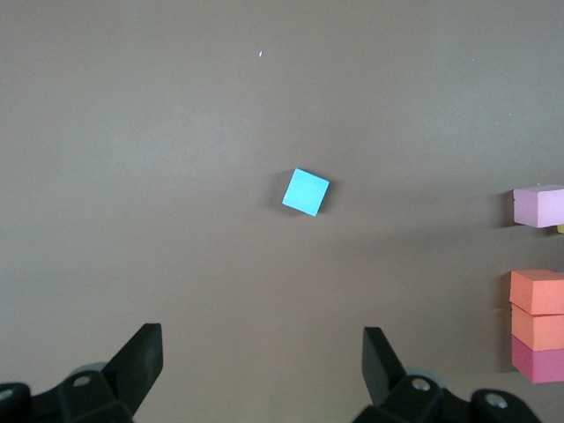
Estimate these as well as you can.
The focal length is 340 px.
- image from the wrist: is it up or down to get on the light blue block
- Up
- How far does the light blue block sit to either side of the jaws?
- Right: 44mm
- Would the hand remain short of the light blue block following a 200mm forward move along its axis?
- Yes
